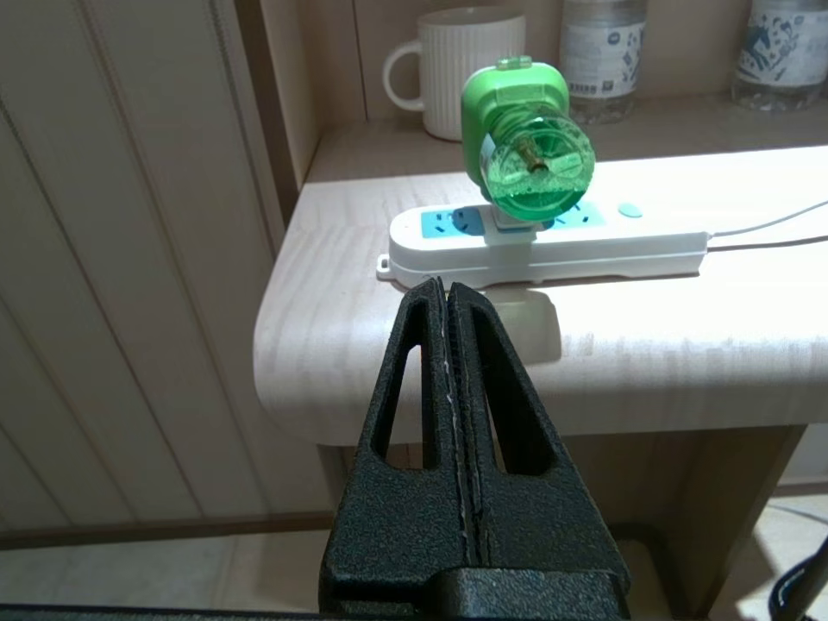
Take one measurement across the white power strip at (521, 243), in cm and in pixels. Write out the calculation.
True span ≈ 16.4 cm
Edges: (389, 249), (709, 235)
Span in the image = √((709 - 389)² + (249 - 235)²) = 320 px
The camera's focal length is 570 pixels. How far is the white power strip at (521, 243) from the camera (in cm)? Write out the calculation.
Depth = focal length × true span / span in the image = 570 × 16.4 / 320 = 29.2 cm
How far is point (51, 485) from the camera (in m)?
0.939
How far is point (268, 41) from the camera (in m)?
0.360
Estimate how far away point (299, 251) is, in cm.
35.6
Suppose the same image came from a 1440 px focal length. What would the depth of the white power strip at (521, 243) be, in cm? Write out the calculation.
Depth = focal length × true span / span in the image = 1440 × 16.4 / 320 = 73.8 cm
